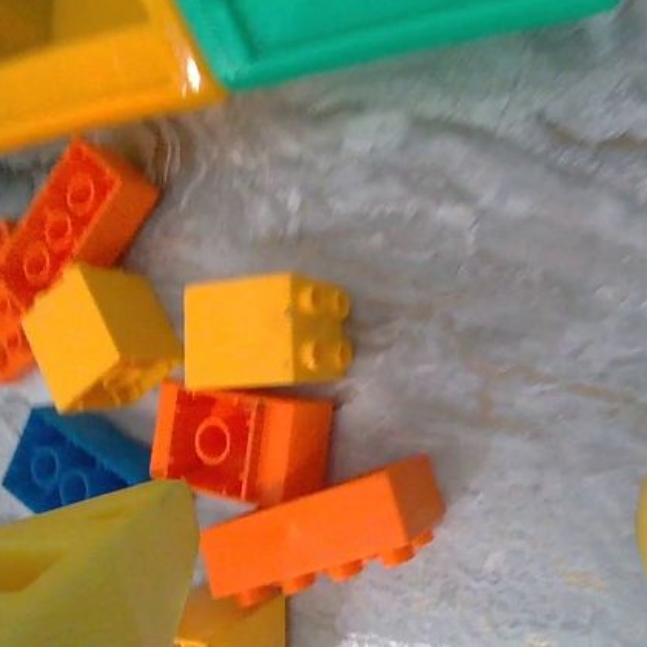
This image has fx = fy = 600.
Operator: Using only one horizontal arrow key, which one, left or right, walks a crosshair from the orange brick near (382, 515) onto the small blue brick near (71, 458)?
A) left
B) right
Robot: A
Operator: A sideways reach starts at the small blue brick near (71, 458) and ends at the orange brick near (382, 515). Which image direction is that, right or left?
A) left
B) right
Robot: B
